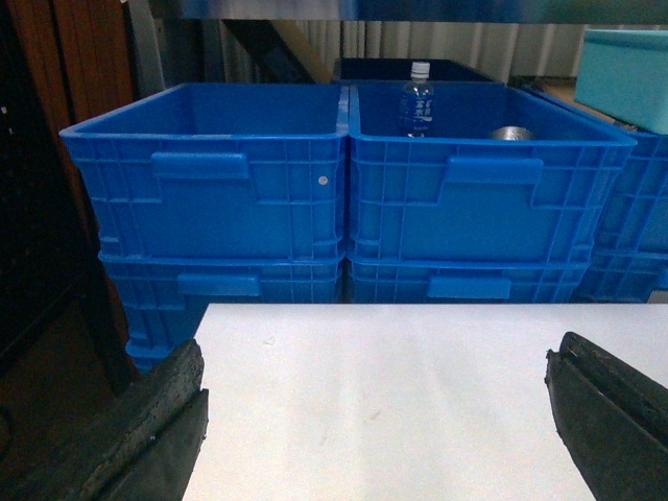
Prompt: What's the approach-axis offset to the blue crate @ (219, 171) from the fingertips? Round it. Reply in plain English.
Response: Around 36 cm forward.

Prompt: Lateral offset, tool tip to the blue crate @ (219, 171)? Round it. Reply in plain English.
Response: Probably 14 cm to the left.

